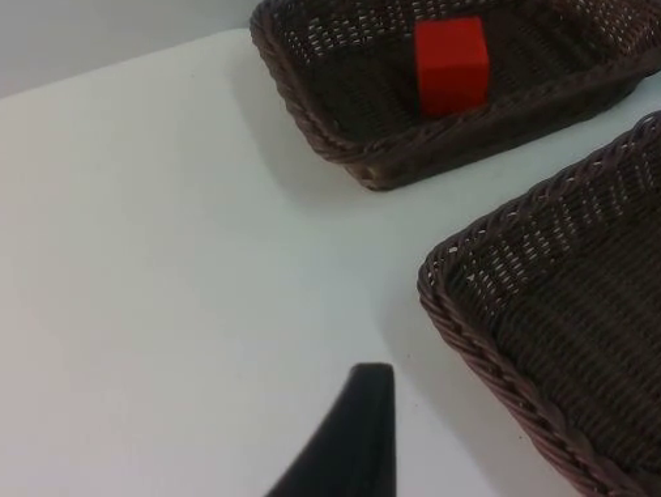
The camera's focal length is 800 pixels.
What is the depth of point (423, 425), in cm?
46.2
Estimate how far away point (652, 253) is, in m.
0.52
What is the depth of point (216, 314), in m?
0.52
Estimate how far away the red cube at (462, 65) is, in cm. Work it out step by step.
True size ≈ 4.9 cm
Edges: (418, 69), (487, 63)
Size in the image = √((487 - 418)² + (69 - 63)²) = 69 px
Depth = focal length · true size / size in the image = 800 · 4.9 / 69 = 56.8 cm
